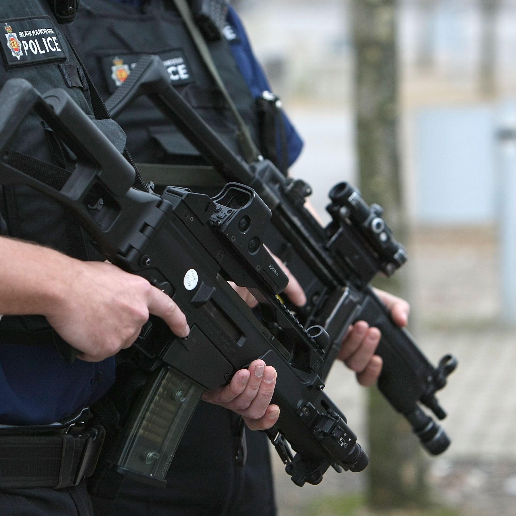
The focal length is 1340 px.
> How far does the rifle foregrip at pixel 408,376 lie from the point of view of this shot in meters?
2.13 m
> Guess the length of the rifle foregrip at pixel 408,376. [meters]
0.29 m
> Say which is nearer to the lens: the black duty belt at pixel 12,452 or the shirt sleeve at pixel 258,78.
The black duty belt
